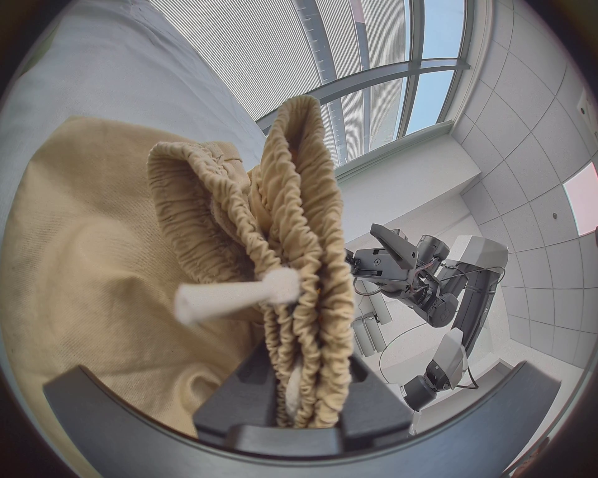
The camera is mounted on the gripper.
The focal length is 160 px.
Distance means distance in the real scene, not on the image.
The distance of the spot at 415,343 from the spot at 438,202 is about 2.2 meters.
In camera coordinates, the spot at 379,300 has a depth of 2.0 meters.
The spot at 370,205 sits 1.9 meters from the camera.
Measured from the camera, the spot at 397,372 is 1.9 meters away.
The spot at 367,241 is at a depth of 2.2 meters.
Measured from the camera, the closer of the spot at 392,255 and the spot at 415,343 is the spot at 392,255.
